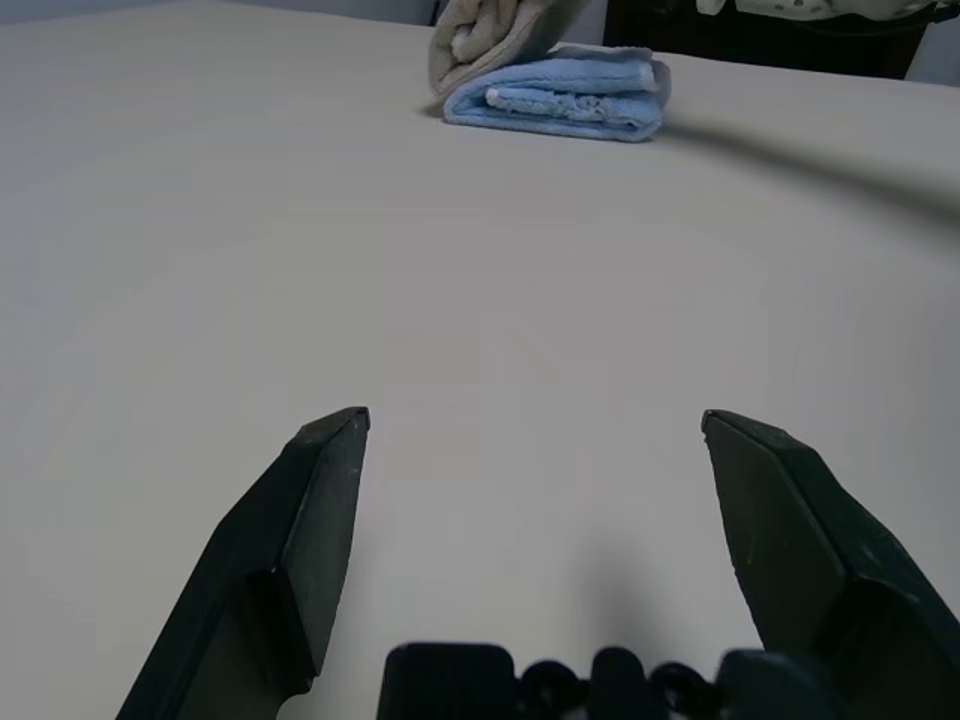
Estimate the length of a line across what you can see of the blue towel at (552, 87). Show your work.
True size ≈ 15.9 cm
Endpoints: (469, 81), (667, 97)
Apparent size = √((667 − 469)² + (97 − 81)²) = 199 px
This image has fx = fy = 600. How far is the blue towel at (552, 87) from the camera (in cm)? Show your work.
Distance = focal length × true size ÷ apparent size = 600 × 15.9 ÷ 199 = 47.9 cm
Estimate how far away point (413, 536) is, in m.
0.186
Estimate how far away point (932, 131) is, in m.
0.540
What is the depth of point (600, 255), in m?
0.332
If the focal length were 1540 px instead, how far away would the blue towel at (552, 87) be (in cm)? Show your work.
Distance = focal length × true size ÷ apparent size = 1540 × 15.9 ÷ 199 = 123.0 cm
